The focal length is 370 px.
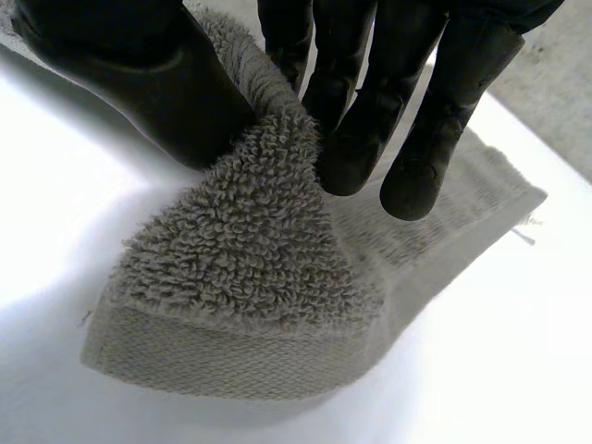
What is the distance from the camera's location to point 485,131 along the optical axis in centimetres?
43.7

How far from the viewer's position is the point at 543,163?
460 mm

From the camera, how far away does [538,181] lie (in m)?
0.410

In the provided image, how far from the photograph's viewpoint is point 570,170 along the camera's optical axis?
49.1 cm

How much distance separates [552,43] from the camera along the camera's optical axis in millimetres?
474

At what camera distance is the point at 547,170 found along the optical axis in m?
0.449

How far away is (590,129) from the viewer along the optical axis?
0.477 m

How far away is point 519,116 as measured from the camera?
52.3 cm

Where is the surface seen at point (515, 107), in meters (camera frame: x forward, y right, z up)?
(0.523, 0.323, 0.161)

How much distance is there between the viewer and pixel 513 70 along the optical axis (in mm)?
510
